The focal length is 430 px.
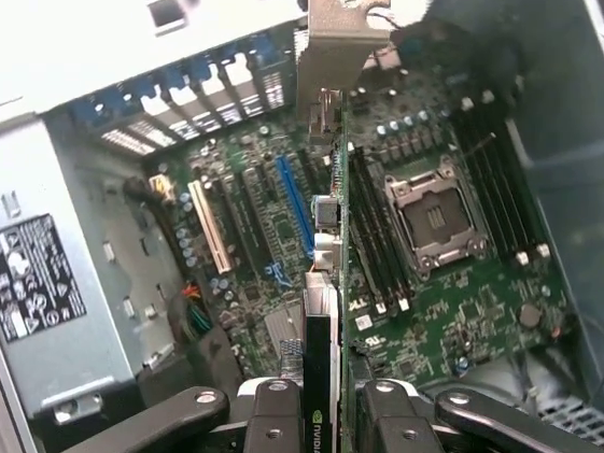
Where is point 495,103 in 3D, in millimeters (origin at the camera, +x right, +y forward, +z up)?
(177, 384, 112)

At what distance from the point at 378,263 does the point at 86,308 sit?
24.1cm

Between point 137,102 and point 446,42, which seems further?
point 446,42

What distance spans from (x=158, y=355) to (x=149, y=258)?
3.28 inches

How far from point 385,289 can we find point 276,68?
0.702 ft

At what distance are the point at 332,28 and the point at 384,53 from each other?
0.878ft

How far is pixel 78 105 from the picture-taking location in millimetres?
273

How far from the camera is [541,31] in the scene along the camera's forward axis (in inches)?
11.66

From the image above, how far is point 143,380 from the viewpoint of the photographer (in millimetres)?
248

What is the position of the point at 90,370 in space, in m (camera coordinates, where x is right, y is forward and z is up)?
(-0.123, 0.246, -0.084)

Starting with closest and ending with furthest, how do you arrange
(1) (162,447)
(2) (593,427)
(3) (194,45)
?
(1) (162,447)
(3) (194,45)
(2) (593,427)

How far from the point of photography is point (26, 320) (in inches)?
9.67

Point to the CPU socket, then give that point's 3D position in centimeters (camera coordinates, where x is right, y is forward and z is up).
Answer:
(433, 220), at (12.1, 38.8, 0.6)

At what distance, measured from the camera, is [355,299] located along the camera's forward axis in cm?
39.1

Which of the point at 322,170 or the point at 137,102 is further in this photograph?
the point at 322,170

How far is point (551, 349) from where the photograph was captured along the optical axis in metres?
0.400

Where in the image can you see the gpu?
(323, 315)

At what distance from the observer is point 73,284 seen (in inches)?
9.71

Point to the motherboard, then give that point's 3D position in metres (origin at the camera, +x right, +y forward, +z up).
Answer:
(444, 305), at (0.131, 0.390, -0.073)

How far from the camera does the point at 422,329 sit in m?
0.390
